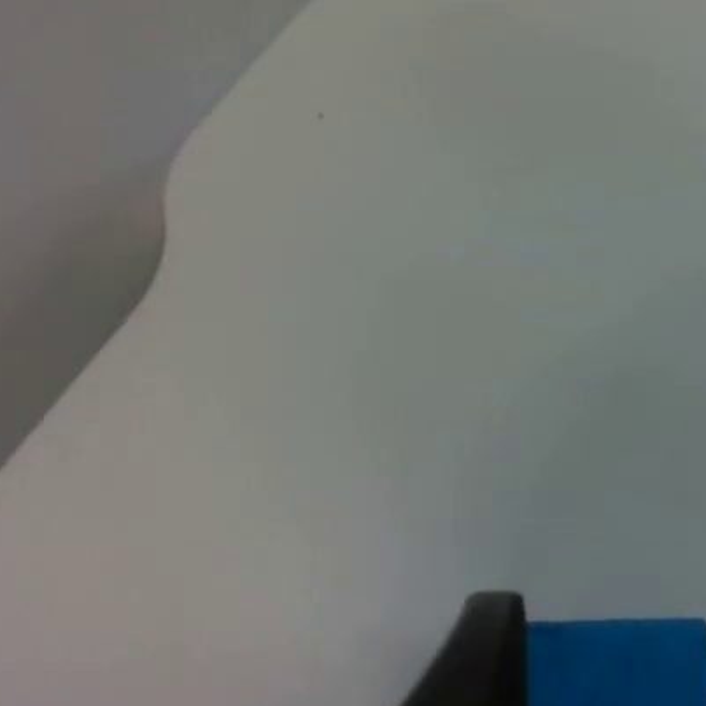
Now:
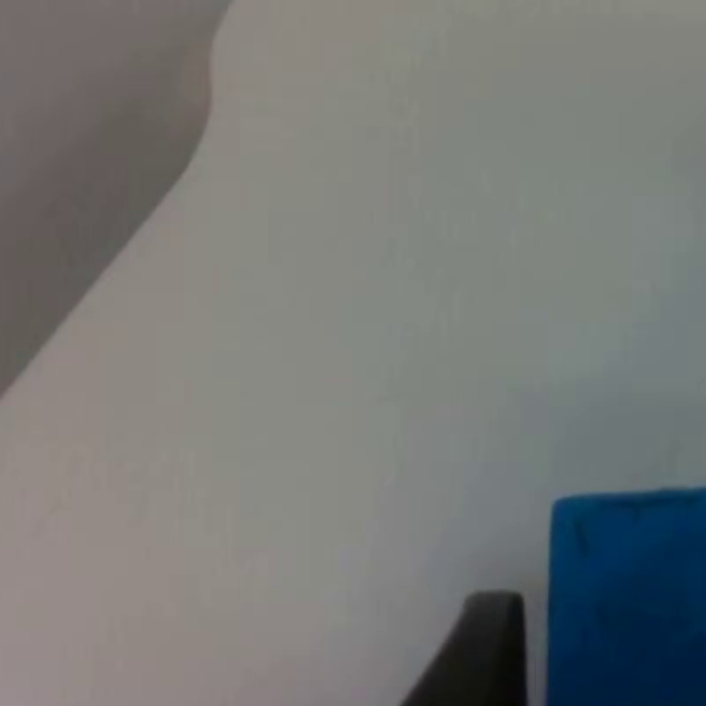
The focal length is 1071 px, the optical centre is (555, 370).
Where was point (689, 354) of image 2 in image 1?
[556, 501]
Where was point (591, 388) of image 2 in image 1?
[483, 522]
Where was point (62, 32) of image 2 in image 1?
[48, 185]
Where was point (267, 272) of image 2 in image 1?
[223, 404]
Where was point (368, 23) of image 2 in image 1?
[308, 193]
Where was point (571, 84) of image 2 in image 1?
[474, 270]
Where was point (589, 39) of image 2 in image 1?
[488, 233]
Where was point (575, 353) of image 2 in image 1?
[472, 493]
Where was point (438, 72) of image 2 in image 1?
[367, 245]
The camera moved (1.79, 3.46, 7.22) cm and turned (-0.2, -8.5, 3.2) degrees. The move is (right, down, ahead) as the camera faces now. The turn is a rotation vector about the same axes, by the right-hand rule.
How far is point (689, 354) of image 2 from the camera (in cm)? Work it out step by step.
Same point in image 1: (556, 501)
Lens distortion: small
With the camera's turn undone = (556, 501) rotated by (0.2, 8.5, -3.2) degrees = (723, 494)
Parallax in y = 494 - 354 = 140 px
Pixels from centre = 494 - 370 = 124 px
Depth = (focal length · move down - pixels from centre · move ahead) / parallax = (1071 · 3.46 - 124 · 7.22) / 140 = (3705.66 - 895.28) / 140 = 2810.38 / 140 = 20.1 cm
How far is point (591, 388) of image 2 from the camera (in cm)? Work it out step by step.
Same point in image 1: (483, 522)
Lens distortion: small
With the camera's turn undone = (483, 522) rotated by (0.2, 8.5, -3.2) degrees = (651, 518)
Parallax in y = 518 - 388 = 130 px
Pixels from centre = 518 - 370 = 148 px
Depth = (focal length · move down - pixels from centre · move ahead) / parallax = (1071 · 3.46 - 148 · 7.22) / 130 = (3705.66 - 1068.56) / 130 = 2637.1 / 130 = 20.3 cm
